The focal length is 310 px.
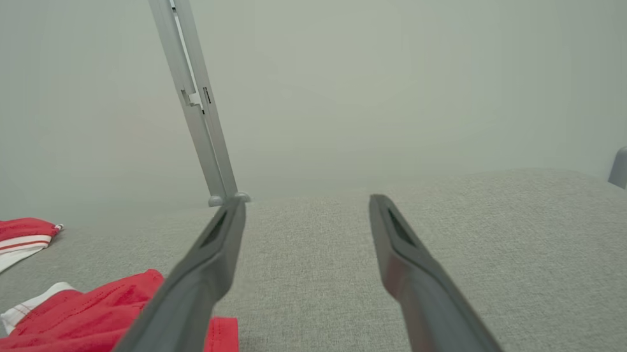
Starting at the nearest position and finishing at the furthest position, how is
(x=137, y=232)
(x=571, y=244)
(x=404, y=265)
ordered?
1. (x=404, y=265)
2. (x=571, y=244)
3. (x=137, y=232)

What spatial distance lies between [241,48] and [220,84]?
0.293 feet

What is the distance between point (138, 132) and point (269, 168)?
31.8 cm

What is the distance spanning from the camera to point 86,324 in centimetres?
22.2

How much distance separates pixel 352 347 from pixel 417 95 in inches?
22.94

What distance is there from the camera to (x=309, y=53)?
651 millimetres

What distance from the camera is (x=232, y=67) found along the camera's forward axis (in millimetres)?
660

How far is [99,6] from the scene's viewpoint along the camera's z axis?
604 millimetres

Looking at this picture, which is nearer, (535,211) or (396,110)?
(535,211)

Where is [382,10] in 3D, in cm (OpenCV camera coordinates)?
(13.4, -32.1, 62.1)

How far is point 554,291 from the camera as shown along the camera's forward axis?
25.5 cm

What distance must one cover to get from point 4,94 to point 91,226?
0.51 metres

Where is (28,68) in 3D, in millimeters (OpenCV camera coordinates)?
(-630, -239, 647)

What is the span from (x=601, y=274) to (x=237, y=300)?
311 millimetres

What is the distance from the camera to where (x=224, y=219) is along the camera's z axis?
0.314 ft

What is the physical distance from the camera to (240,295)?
282 mm

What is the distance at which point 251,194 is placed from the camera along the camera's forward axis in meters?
0.79

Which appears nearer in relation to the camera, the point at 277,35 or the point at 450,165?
the point at 277,35

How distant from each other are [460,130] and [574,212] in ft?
1.32

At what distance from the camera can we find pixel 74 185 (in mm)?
769

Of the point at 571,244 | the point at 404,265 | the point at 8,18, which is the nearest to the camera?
the point at 404,265

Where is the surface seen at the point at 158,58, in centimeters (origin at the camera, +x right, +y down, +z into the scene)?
(-32.7, -24.9, 64.8)

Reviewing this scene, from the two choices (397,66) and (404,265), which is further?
(397,66)
